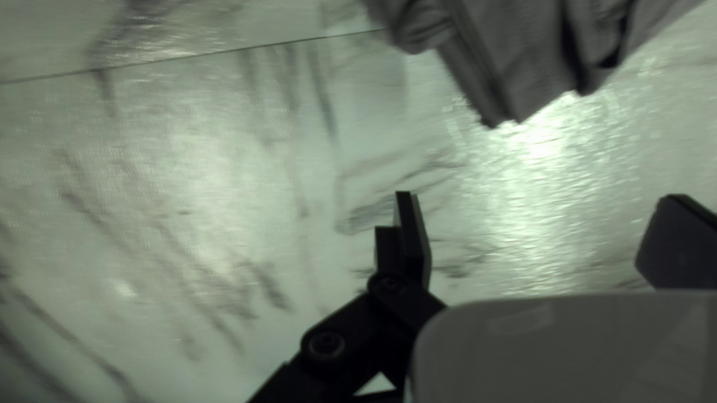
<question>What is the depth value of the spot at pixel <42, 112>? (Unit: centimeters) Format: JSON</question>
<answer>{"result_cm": 23.8}</answer>
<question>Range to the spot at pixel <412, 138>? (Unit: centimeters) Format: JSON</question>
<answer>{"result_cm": 26.3}</answer>
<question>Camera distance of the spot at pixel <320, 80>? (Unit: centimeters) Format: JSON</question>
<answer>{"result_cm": 24.2}</answer>
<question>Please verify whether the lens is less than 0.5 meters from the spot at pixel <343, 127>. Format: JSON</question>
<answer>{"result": true}</answer>
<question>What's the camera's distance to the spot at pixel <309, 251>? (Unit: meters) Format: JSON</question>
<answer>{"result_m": 0.297}</answer>
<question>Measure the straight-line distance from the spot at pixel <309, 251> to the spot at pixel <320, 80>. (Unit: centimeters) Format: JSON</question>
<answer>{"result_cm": 12.2}</answer>
